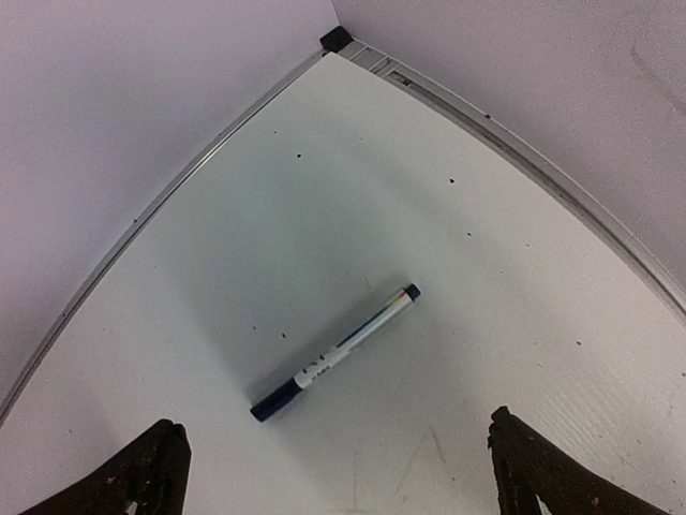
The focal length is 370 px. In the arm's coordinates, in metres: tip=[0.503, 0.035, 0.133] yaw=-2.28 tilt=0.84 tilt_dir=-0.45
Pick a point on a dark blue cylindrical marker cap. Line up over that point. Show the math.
Dark blue cylindrical marker cap: at (284, 394)
Spot straight below the gripper: (400, 408)
Offset right in the image ≈ -0.076 m
Offset up in the image ≈ 0.010 m
Image right, in the arm's axes = (cos(yaw), sin(yaw)) = (cos(-2.28), sin(-2.28)) = (-0.651, -0.759)
Image up, in the arm's axes = (-sin(yaw), cos(yaw)) = (0.759, -0.651)
Move = offset right × image right + offset up × image up = -0.076 × (-0.651, -0.759) + 0.010 × (0.759, -0.651) = (0.057, 0.051) m
New position = tip + move = (0.503, 0.035) + (0.057, 0.051) = (0.560, 0.086) m
Distance to move = √(0.057² + 0.051²) = 0.076 m
Lined up before the move (within 0.02 m)? 0.076 ≥ 0.02, so no
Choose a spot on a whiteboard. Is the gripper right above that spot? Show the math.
Whiteboard: at (348, 193)
Spot straight below the gripper: (400, 408)
Offset right in the image ≈ -0.030 m
Offset up in the image ≈ 0.155 m
Image right, in the arm's axes = (cos(yaw), sin(yaw)) = (cos(-2.28), sin(-2.28)) = (-0.651, -0.759)
Image up, in the arm's axes = (-sin(yaw), cos(yaw)) = (0.759, -0.651)
Move = offset right × image right + offset up × image up = -0.030 × (-0.651, -0.759) + 0.155 × (0.759, -0.651) = (0.137, -0.078) m
New position = tip + move = (0.503, 0.035) + (0.137, -0.078) = (0.640, -0.043) m
Distance to move = √(0.137² + (-0.078)²) = 0.158 m
Lined up (within 0.02 m)? 0.158 ≥ 0.02, so no
